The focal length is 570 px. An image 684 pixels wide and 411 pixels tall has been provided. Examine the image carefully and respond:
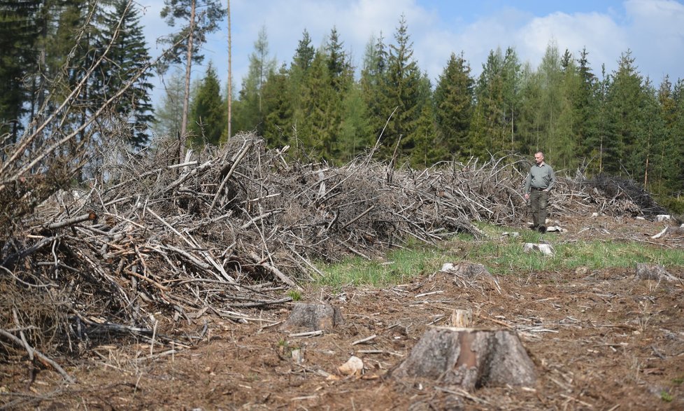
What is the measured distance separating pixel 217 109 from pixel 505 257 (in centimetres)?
3368

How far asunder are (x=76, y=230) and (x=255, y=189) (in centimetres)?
366

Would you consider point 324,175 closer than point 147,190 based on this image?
No

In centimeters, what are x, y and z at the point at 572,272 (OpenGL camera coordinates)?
(293, -85, -727)

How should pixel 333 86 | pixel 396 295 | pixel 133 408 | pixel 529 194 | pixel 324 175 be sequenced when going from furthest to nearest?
pixel 333 86
pixel 529 194
pixel 324 175
pixel 396 295
pixel 133 408

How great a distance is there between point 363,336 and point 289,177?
5369mm

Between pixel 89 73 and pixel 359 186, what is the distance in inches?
232

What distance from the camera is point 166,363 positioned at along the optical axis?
416 centimetres

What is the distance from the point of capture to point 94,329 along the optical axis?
450 centimetres

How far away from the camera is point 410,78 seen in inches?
1419

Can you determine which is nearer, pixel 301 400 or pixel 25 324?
pixel 301 400

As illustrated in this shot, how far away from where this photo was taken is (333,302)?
599 centimetres

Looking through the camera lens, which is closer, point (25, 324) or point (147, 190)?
point (25, 324)

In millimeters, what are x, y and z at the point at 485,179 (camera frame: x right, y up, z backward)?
(3742, 677, -14984)

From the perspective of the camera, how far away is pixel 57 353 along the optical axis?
4.14 m

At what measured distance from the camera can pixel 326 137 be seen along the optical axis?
33781mm

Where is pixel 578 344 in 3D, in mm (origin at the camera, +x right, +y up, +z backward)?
(1747, -1027, -4227)

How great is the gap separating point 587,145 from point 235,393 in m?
38.7

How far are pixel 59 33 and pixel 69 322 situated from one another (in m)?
26.5

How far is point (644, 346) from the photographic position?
4.14 metres

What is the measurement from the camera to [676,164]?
35875 millimetres

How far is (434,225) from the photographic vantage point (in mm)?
11648

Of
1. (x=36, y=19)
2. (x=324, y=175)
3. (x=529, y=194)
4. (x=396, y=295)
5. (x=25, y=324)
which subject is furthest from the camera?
(x=36, y=19)
